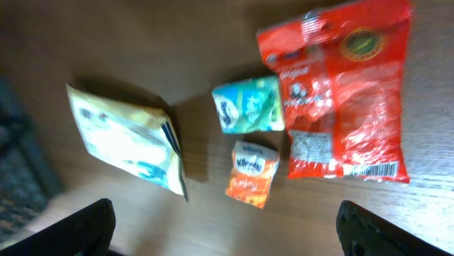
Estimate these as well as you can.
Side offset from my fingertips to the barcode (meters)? About 0.141 m to the right, I think.
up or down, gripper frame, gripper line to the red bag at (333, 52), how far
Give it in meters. A correction of 0.049 m up.
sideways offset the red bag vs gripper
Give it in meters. 0.088 m to the right, approximately.
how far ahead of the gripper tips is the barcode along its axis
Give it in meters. I'd say 0.100 m.
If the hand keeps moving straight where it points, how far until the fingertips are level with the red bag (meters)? About 0.123 m.
